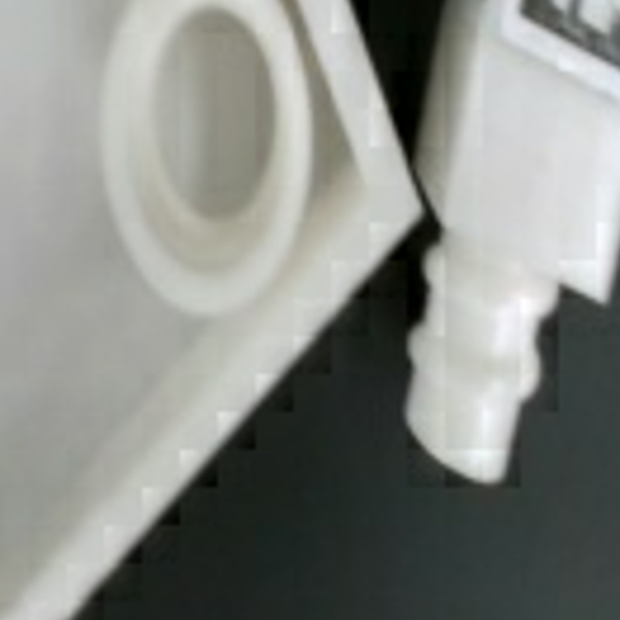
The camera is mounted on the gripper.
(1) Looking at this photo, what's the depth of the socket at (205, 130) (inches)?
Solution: 5.8 in
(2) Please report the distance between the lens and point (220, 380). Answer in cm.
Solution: 12.7 cm
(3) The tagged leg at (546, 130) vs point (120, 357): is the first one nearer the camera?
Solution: yes
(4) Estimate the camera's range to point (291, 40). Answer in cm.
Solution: 12.5 cm
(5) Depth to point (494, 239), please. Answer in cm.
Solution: 12.2 cm
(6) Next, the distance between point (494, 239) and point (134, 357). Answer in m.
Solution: 0.075 m
